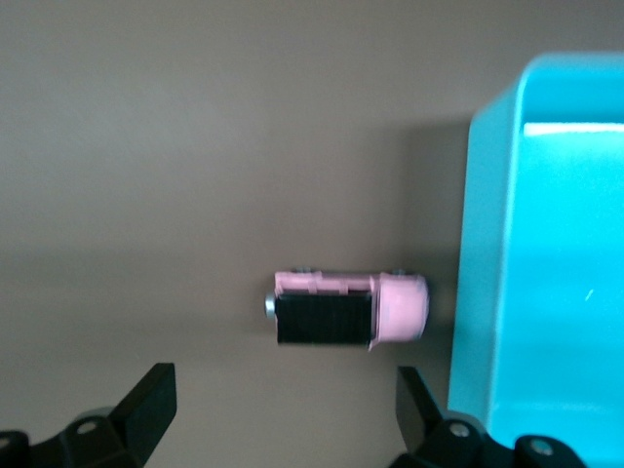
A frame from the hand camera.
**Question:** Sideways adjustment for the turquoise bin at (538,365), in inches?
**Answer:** right: 8 inches

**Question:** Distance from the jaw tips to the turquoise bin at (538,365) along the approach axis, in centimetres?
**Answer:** about 14 centimetres

